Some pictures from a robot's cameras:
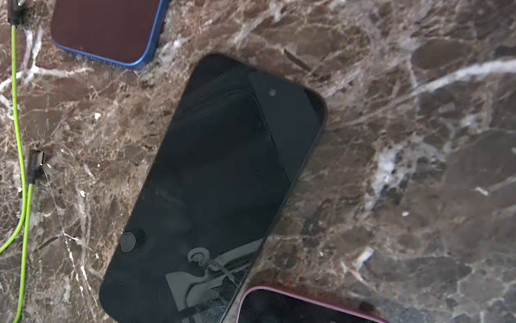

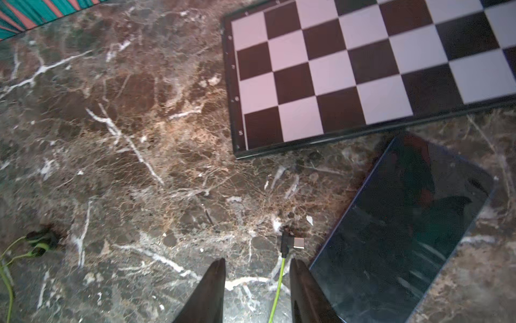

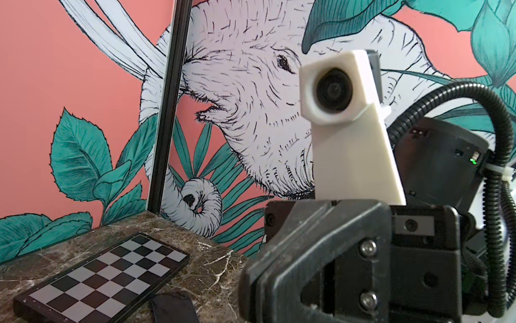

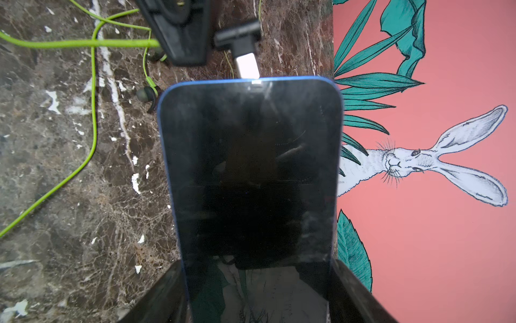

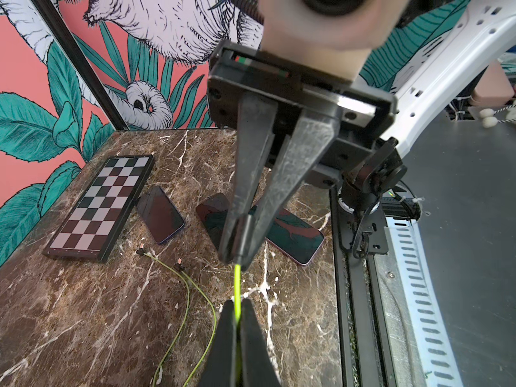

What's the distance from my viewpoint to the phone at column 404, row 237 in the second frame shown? 141 millimeters
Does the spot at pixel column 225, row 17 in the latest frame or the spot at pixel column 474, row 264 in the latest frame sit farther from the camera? The spot at pixel column 225, row 17 in the latest frame
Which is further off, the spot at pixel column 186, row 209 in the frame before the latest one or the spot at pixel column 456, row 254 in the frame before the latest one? The spot at pixel column 456, row 254 in the frame before the latest one
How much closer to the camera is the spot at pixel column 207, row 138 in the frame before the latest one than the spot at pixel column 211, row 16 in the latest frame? 429 millimeters
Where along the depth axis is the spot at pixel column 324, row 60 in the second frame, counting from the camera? 156 millimeters
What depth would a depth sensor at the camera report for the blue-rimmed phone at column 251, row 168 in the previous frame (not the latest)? 73 millimeters
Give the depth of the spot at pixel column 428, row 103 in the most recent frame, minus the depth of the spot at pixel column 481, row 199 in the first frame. 138 millimeters
